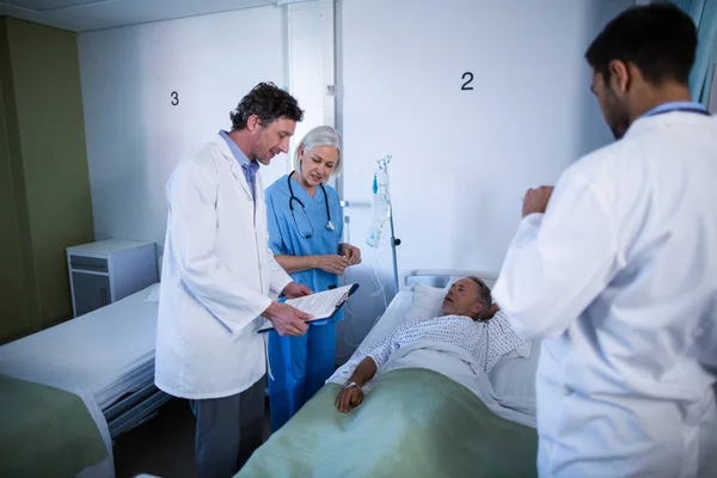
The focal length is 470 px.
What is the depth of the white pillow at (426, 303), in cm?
226.0
